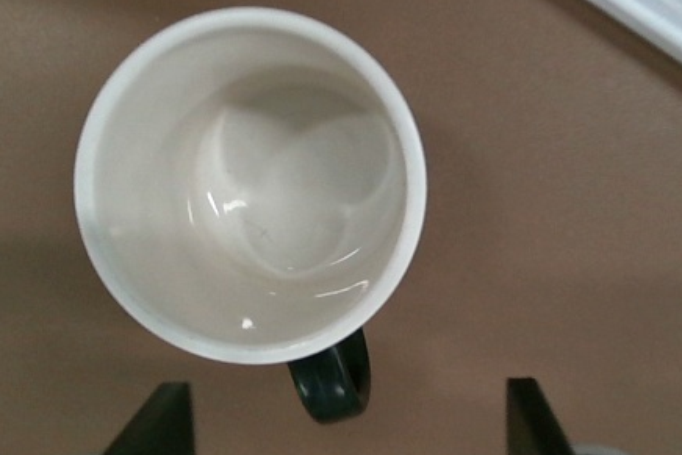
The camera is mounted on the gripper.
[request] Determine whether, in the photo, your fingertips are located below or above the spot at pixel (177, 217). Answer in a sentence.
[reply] In the photo, the fingertips are below the spot at pixel (177, 217).
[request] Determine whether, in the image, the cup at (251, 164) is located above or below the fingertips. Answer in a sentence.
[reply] In the image, the cup at (251, 164) is above the fingertips.
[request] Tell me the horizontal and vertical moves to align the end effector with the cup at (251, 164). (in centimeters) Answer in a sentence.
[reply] To center the cup on the tool axis, the gripper moves 4.1 centimeters to the left and 5.6 centimeters up.
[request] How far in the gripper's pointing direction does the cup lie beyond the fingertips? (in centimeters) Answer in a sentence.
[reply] The remaining forward travel before the fingers are even with the cup is 6.7 centimeters.
